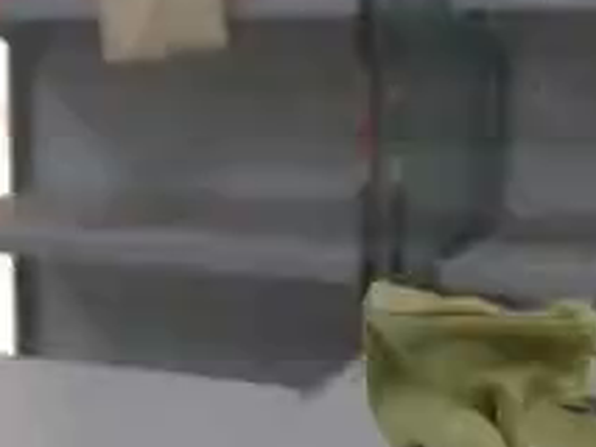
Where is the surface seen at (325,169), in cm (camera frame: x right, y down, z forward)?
(5.6, -9.3, 161.9)

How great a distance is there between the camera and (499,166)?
148.8 centimetres

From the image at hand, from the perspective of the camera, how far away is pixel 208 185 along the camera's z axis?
172.6 cm

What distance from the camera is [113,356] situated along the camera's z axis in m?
1.850

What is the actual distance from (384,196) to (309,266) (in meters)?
0.201

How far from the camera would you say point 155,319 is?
1.790m

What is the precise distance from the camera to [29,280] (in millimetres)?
1899

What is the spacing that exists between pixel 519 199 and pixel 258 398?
3.251 feet

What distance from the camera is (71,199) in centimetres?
173.5

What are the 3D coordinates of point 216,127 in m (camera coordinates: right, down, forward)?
(-0.136, -0.171, 1.704)

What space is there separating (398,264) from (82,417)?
1.997ft

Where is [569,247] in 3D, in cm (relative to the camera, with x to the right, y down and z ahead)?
(38.8, 3.4, 127.3)

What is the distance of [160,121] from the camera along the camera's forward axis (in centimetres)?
175.0

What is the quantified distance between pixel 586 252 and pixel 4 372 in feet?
2.722

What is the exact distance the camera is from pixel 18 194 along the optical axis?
6.014 feet

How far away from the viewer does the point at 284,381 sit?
169.1 cm

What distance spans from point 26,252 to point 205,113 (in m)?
0.410
